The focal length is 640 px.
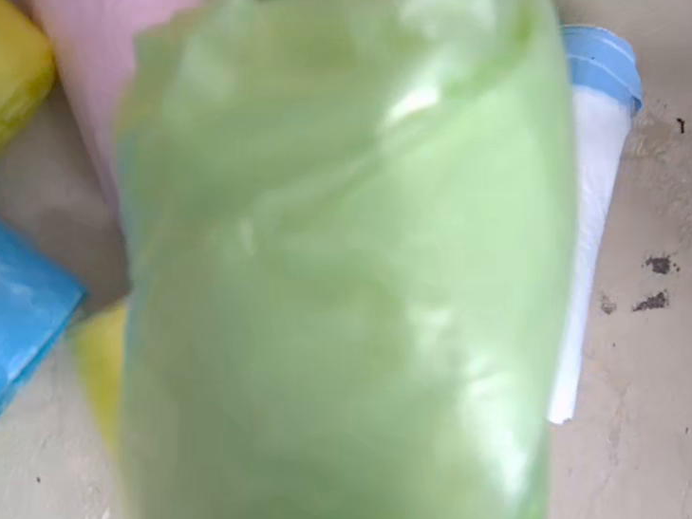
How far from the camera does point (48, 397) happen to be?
0.703 ft

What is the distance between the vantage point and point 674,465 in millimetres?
301

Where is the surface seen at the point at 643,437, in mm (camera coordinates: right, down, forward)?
(141, 79, 295)

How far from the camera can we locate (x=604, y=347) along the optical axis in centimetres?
28.9

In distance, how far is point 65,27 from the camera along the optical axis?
187 mm

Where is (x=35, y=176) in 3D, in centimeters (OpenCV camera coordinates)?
(-10.2, -2.6, 21.6)

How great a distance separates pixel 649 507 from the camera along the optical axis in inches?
11.63

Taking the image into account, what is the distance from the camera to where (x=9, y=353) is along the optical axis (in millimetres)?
174

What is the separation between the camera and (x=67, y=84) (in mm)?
196

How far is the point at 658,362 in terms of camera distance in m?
0.299

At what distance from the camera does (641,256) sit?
0.975 feet

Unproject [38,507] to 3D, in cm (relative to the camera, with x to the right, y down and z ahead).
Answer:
(-9.9, 7.5, 21.3)
